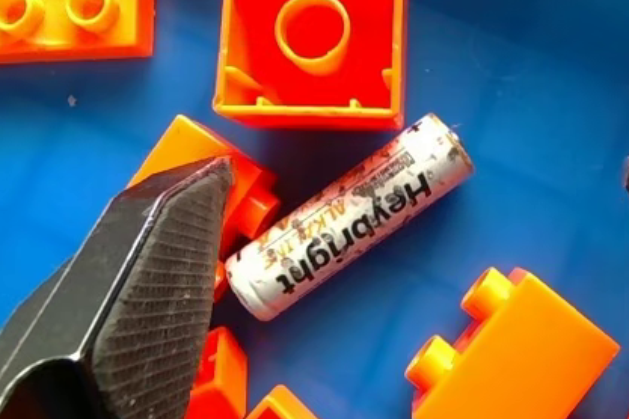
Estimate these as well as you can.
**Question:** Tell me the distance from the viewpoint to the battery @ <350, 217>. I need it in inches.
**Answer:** 4.4

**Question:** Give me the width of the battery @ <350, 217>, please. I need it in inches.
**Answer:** 0.5

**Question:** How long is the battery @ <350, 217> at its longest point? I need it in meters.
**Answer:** 0.051

